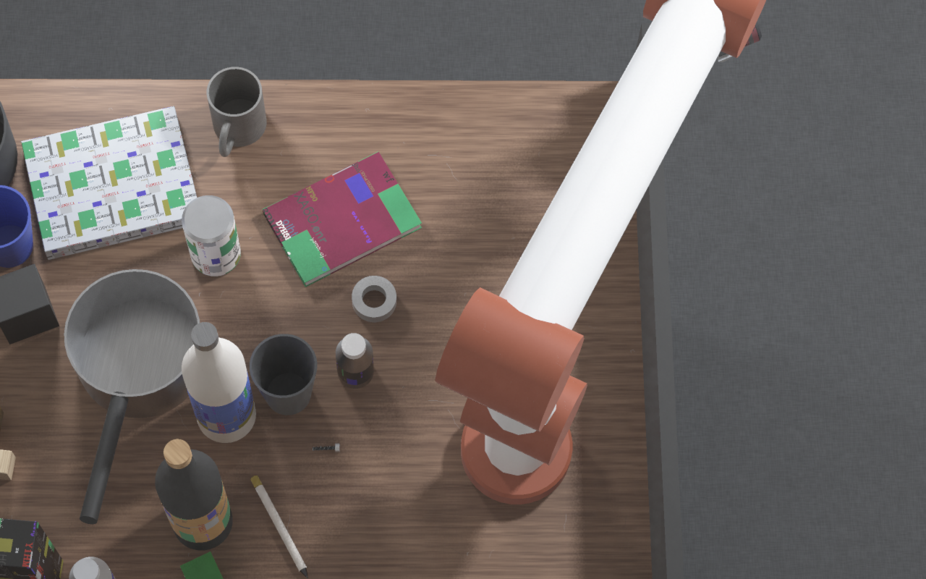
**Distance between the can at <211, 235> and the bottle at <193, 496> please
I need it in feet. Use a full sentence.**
As the crow flies, the can at <211, 235> to the bottle at <193, 496> is 1.2 ft.

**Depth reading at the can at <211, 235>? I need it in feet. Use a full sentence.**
The can at <211, 235> has a depth from the camera of 8.4 ft.

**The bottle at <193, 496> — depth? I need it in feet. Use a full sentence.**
The distance between the lens and the bottle at <193, 496> is 7.7 ft.

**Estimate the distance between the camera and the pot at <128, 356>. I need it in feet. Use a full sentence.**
The image puts the pot at <128, 356> at a depth of 8.6 ft.

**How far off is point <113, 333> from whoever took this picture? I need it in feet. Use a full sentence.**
The distance from the camera to point <113, 333> is 8.7 ft.

